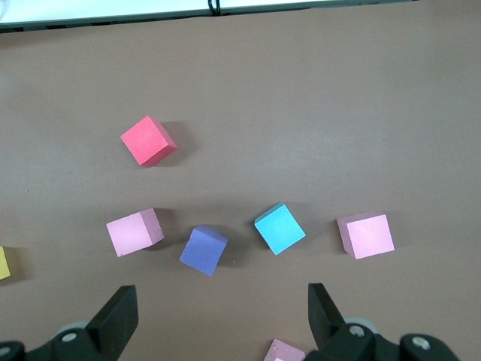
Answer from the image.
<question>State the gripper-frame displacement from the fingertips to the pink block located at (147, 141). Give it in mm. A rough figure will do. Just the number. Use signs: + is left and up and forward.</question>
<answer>[+141, +89, +325]</answer>
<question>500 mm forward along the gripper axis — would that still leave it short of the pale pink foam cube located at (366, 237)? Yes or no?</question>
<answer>No</answer>
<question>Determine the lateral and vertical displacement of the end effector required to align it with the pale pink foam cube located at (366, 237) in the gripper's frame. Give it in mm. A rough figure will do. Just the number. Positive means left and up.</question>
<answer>[-209, -61]</answer>
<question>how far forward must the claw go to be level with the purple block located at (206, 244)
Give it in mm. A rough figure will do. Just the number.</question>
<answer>301</answer>
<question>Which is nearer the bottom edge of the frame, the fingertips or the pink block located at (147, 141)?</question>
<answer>The fingertips</answer>
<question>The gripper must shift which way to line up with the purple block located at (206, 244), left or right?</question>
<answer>left</answer>
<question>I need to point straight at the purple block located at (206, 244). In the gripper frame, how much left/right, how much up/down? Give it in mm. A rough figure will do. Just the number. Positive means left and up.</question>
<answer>[+44, -78]</answer>
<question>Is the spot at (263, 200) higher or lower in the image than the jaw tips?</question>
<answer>Higher</answer>
